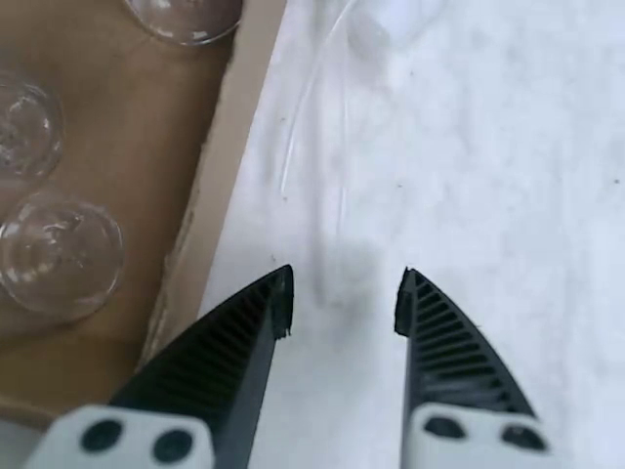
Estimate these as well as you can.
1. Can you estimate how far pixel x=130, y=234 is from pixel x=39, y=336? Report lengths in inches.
Best guess: 1.7 inches.
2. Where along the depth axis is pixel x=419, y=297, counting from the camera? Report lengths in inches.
Maybe 4.6 inches.
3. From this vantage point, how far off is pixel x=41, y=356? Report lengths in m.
0.134 metres.
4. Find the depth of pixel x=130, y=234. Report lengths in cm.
It's about 14.3 centimetres away.
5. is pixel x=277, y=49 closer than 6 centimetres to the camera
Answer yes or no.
No
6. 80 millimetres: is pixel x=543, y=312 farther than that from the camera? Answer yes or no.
Yes
